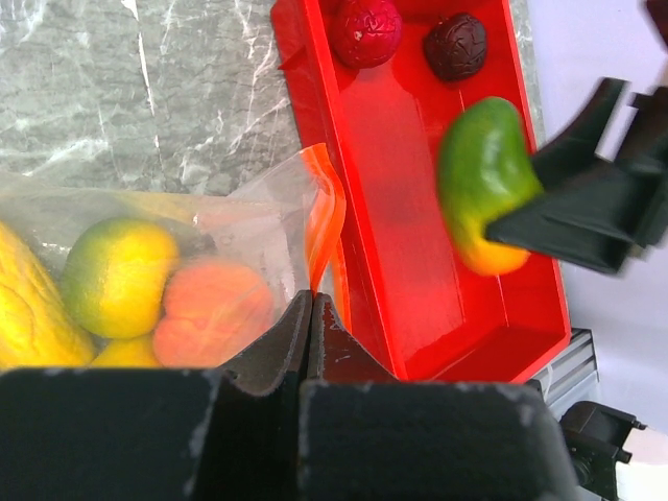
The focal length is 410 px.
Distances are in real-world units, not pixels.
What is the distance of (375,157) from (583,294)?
49.9cm

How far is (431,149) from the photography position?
480mm

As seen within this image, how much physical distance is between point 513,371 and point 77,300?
0.421 meters

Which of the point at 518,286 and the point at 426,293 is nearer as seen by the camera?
the point at 426,293

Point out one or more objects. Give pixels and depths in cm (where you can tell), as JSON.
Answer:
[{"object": "zip-top bag", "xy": [261, 219], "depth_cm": 34.1}, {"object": "zipper", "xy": [326, 209]}, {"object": "dark plum", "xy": [455, 46], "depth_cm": 44.7}, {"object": "red apple", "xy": [365, 29], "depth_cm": 36.1}, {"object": "yellow-green fruit", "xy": [115, 273], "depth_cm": 24.8}]

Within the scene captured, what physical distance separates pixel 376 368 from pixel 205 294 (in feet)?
0.692

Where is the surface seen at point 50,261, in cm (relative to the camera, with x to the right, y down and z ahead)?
(-17.6, 0.5, 25.2)

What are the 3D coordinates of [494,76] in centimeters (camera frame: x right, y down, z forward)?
(19.2, -21.0, 48.2)

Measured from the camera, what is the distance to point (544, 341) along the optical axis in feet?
1.607

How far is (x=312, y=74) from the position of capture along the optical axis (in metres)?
0.317

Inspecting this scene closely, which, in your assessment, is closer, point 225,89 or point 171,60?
point 171,60

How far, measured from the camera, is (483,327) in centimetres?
52.3

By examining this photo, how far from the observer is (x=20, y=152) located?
259mm

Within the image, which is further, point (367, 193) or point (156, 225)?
point (367, 193)

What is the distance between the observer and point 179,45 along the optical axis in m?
0.321

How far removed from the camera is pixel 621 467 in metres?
0.383

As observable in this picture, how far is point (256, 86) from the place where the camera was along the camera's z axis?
1.173ft

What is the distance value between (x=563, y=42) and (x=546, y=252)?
57.4cm
